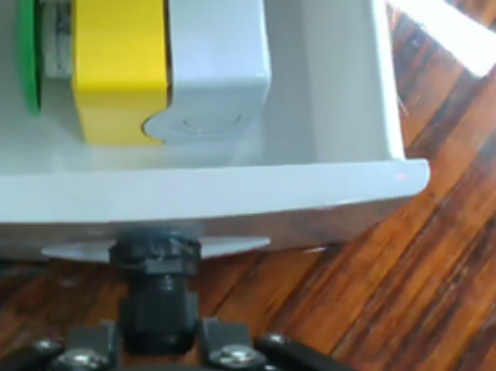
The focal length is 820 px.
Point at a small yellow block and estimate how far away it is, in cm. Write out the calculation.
Position in the image: (120, 0)
Opposite edges: (73, 28), (165, 28)
Span in pixels = 165 − 73 = 92 px
Physical span ≈ 3.0 cm
Depth = focal length × physical span / span in pixels = 820 × 3.0 / 92 = 26.7 cm
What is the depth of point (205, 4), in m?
0.273
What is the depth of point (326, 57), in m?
0.312
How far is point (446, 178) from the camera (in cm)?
35.0
